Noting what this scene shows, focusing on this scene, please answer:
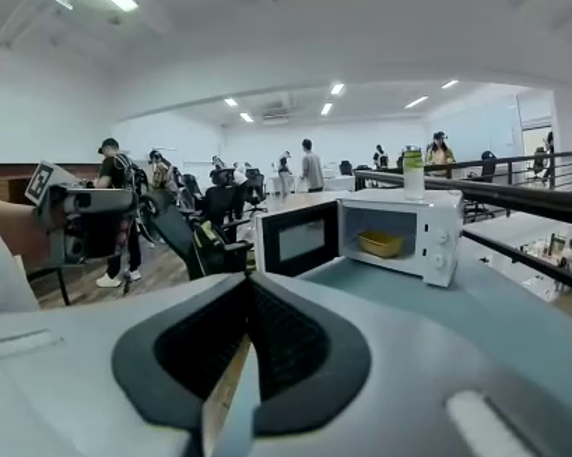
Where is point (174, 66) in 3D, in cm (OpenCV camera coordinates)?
(-155.5, -224.8, 213.0)

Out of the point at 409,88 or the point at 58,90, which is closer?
the point at 58,90

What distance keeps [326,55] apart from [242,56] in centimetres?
111.1

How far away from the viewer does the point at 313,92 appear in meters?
4.580

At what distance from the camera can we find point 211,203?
2249mm

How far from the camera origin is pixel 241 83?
2241 mm

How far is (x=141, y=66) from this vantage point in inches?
82.97

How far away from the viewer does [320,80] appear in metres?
2.225

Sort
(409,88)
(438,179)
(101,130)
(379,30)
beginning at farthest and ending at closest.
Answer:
(409,88)
(101,130)
(379,30)
(438,179)

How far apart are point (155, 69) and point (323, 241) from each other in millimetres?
3342

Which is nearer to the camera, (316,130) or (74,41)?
(74,41)

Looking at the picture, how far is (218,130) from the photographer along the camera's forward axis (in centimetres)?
525.9

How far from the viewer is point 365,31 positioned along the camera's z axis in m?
1.954

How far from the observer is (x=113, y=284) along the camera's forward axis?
78.70 inches

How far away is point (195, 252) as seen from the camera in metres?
1.360

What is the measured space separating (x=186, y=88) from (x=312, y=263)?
112.53 inches

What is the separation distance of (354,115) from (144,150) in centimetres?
518.0

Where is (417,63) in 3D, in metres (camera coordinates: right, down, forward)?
(1.894, -2.040, 2.118)

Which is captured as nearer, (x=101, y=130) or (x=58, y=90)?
(x=58, y=90)

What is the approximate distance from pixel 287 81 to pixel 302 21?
35.05 inches

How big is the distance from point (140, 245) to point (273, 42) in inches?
152.22

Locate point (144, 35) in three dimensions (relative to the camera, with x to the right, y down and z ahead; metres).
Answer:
(-2.041, -2.761, 1.814)

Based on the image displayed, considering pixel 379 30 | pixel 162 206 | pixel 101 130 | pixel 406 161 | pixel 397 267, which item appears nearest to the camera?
pixel 406 161
